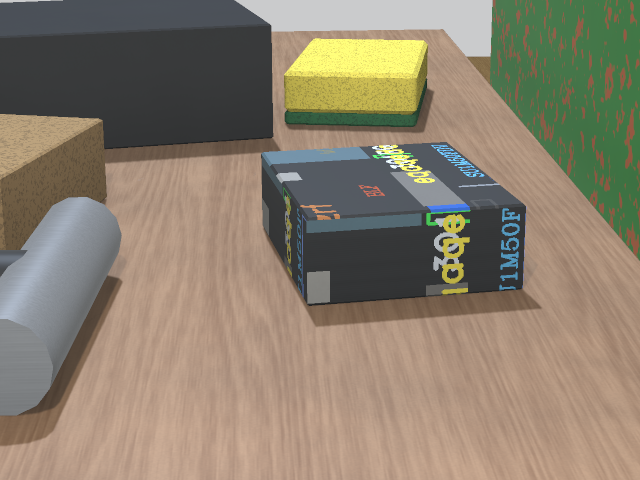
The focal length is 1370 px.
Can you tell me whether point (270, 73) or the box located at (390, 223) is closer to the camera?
box located at (390, 223)
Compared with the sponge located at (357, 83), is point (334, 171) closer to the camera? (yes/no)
Yes.
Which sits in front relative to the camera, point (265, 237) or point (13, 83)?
point (265, 237)
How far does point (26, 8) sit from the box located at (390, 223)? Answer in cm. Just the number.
31.8
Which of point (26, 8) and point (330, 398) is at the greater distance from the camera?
point (26, 8)
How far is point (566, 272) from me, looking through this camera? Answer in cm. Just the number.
45.2
